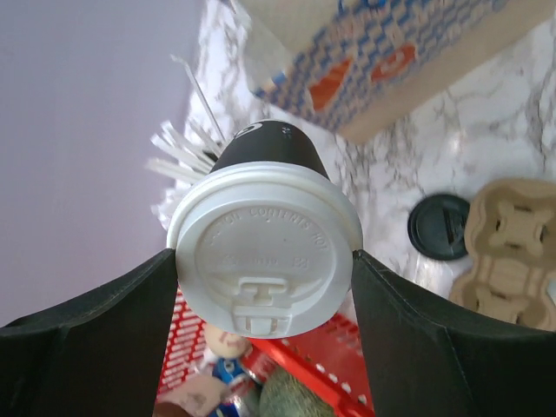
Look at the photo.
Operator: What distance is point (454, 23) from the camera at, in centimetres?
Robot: ~33.1 centimetres
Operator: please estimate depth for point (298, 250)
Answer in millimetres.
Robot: ~137 millimetres
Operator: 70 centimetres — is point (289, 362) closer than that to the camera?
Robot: Yes
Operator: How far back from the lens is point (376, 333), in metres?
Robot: ~0.107 metres
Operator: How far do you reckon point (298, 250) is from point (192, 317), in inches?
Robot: ~17.6 inches
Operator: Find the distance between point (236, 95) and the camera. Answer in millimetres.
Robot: ~674 millimetres
